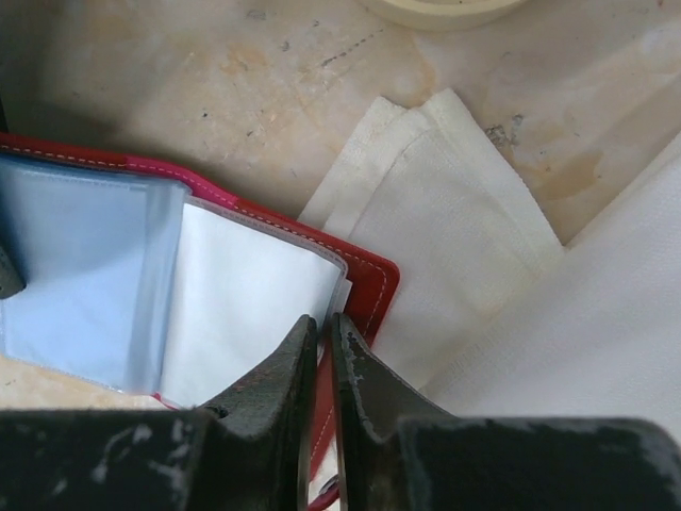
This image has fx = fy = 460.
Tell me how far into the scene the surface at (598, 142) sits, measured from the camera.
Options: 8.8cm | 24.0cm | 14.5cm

14.5cm

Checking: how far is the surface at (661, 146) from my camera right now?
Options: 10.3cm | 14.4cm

14.4cm

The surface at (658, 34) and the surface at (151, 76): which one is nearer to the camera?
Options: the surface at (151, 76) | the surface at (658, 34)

the surface at (658, 34)

